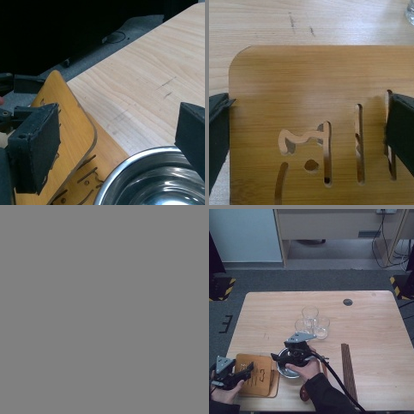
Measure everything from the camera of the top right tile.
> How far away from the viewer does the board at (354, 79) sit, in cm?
That's 9.5 centimetres.
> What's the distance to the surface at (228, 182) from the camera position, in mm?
144 millimetres or so.
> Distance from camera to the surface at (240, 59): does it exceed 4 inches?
No
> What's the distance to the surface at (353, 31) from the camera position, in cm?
I'd estimate 26.7 centimetres.
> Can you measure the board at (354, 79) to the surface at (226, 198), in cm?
Somewhere around 11.2 centimetres.
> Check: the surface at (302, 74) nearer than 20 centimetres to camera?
Yes
